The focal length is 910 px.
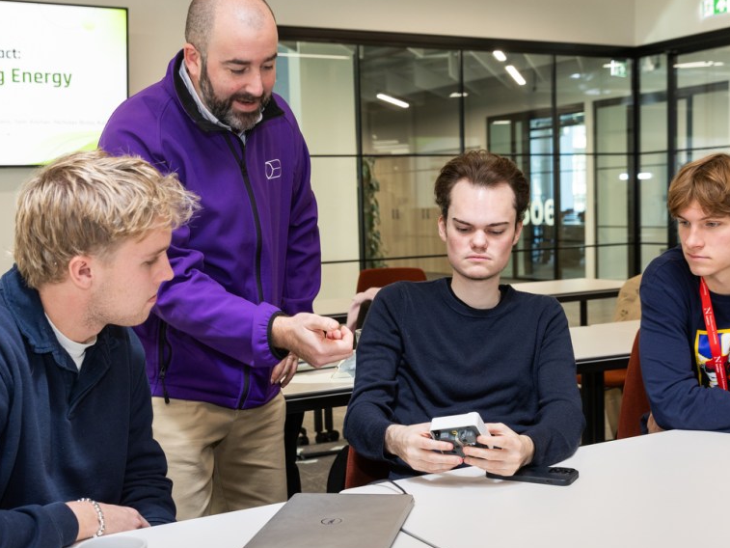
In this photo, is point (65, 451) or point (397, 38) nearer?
point (65, 451)

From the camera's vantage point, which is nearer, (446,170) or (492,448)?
(492,448)

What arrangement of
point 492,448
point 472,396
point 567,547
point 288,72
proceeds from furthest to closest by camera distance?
point 288,72
point 472,396
point 492,448
point 567,547

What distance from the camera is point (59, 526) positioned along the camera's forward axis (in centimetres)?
130

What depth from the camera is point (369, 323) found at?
205cm

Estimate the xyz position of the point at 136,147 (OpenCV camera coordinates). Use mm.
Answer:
(-499, -277, 2006)

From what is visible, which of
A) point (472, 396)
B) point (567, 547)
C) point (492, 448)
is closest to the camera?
point (567, 547)

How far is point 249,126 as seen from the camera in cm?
208

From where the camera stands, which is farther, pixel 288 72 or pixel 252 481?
pixel 288 72

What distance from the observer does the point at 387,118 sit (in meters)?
7.02

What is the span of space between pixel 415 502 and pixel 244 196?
2.76ft

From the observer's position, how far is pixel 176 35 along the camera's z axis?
6.20 meters

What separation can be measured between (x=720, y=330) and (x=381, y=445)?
938 millimetres

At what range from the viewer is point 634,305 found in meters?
4.14

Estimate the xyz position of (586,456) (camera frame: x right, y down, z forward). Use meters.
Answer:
(0.45, 0.37, 1.83)

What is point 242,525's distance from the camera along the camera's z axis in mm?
1458

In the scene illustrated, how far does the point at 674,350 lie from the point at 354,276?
494 cm

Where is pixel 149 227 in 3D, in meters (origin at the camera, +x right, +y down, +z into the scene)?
(-0.33, -0.07, 1.41)

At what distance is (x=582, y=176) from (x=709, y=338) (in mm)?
5984

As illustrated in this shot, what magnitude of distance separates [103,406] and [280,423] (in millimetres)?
755

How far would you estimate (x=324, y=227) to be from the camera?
22.6 feet

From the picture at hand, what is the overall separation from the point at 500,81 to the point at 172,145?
19.2 ft

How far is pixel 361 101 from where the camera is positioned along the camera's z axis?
6901mm
